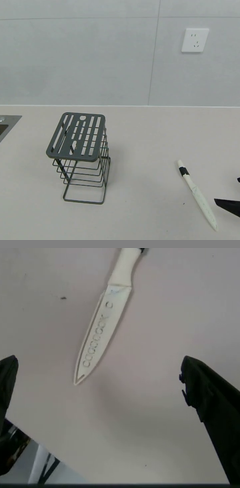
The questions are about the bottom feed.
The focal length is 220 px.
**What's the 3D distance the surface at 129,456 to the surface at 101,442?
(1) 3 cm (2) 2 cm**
(1)

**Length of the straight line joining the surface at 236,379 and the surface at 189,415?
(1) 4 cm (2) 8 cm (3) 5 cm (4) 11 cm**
(3)

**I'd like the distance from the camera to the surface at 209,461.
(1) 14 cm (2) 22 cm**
(2)

